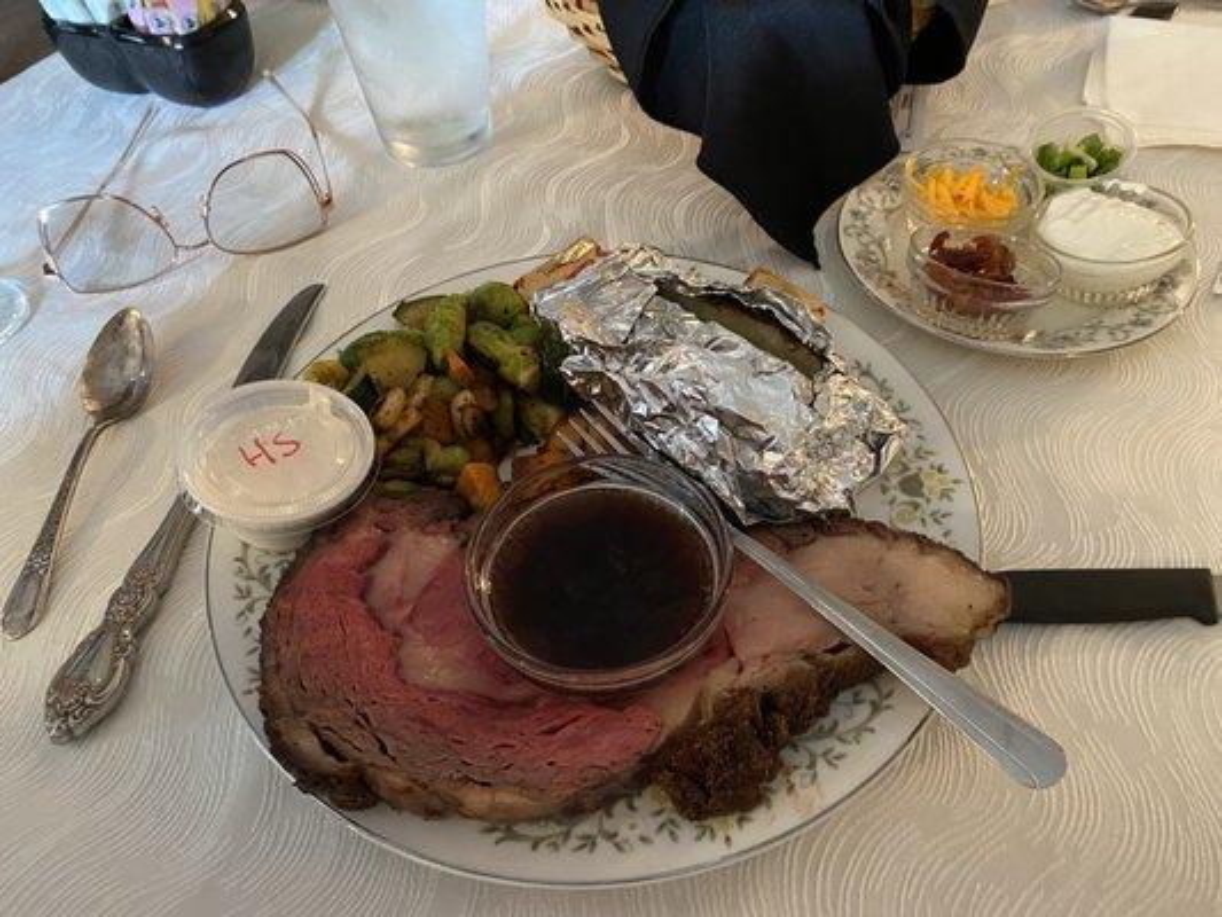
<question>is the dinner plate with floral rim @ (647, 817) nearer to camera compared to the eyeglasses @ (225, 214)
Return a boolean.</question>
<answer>True</answer>
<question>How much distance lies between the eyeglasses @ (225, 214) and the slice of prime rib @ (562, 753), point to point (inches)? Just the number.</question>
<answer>14.7</answer>
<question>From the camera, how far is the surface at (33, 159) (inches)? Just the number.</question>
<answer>32.0</answer>
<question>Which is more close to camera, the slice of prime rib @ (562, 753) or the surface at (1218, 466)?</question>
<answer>slice of prime rib @ (562, 753)</answer>
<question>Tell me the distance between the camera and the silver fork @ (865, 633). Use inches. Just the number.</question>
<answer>20.5</answer>
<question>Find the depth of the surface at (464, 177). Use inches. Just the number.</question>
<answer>30.8</answer>
